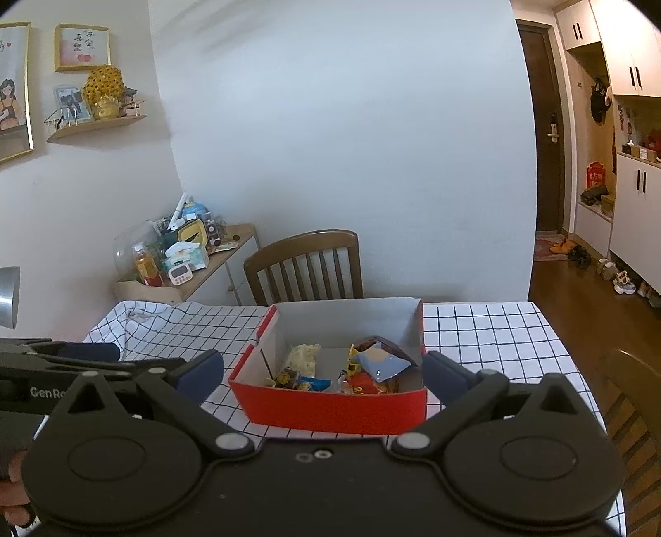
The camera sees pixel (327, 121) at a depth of 111.3 cm.
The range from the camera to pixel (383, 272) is 139.5 cm.
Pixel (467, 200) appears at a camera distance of 114.7 cm.
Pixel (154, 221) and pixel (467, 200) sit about 133.4 cm from each other.
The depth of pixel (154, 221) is 118.0 cm.
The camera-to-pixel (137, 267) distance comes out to 89.6 cm.
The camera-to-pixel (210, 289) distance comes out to 103.2 cm.
